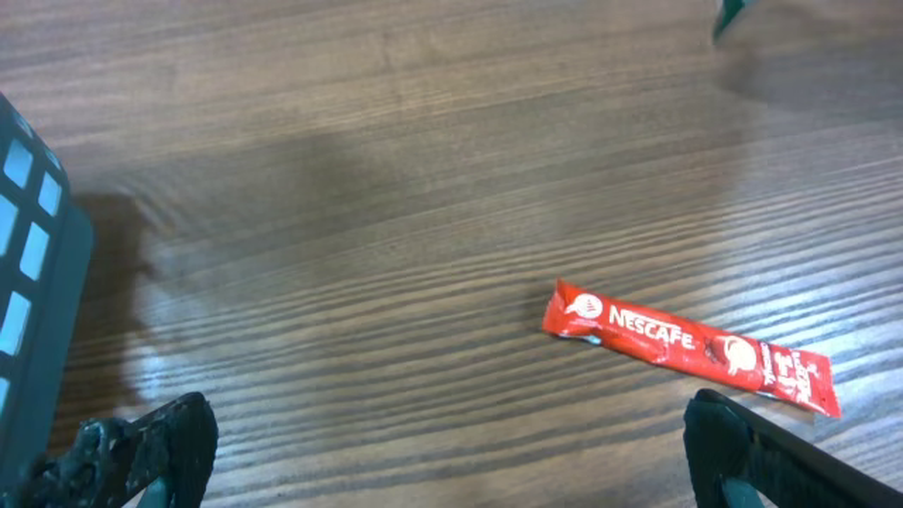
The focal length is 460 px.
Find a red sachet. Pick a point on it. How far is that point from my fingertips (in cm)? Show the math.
Where the fingertips would meet: pixel (448, 417), depth: about 9.5 cm
Red sachet: pixel (769, 369), depth: about 24.0 cm
Forward = object depth - fingertip depth = 24.0 - 9.5 = 14.5 cm
Right of the fingertips: about 16.8 cm
Down from the fingertips: about 2.7 cm
Distance = sqrt(forward^2 + right^2 + down^2) = sqrt(14.5^2 + 16.8^2 + 2.7^2) = 22.4 cm
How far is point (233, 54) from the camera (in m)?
0.360
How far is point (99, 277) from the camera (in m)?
0.262
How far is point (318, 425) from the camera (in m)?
0.226
